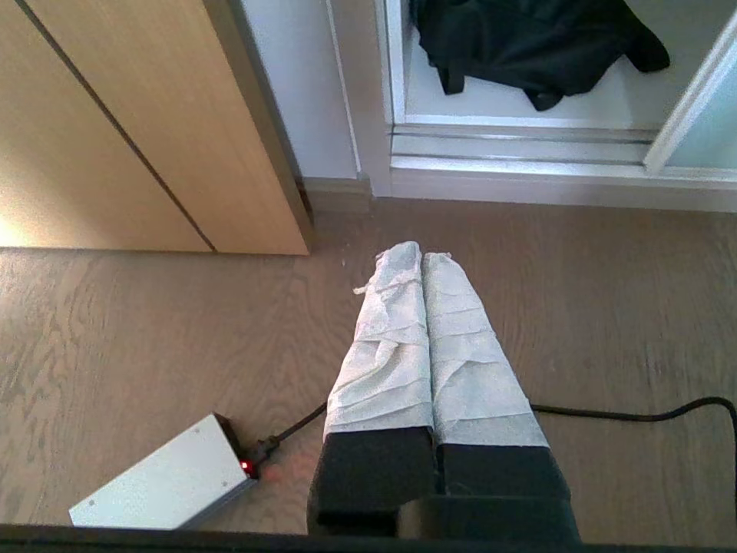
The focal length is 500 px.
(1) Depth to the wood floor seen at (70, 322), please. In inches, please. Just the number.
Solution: 31.6
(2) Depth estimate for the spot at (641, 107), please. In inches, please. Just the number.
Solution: 31.8
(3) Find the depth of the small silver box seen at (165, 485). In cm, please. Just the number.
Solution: 63.1
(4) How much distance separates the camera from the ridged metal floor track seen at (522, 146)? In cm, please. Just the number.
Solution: 81.0
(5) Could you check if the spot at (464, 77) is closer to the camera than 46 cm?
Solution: No.
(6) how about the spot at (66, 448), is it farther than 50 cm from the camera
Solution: Yes.
